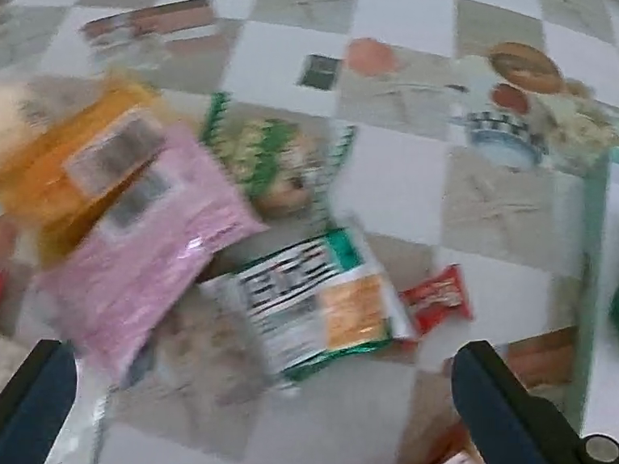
Question: Which half of the frame is the better place to drop a tool that must not touch the part of the tray at x=599, y=269, left or right?
Answer: left

Question: Turning the picture 90 degrees clockwise into portrait, which half would hold the tray at x=599, y=269, the top or bottom?
Answer: bottom

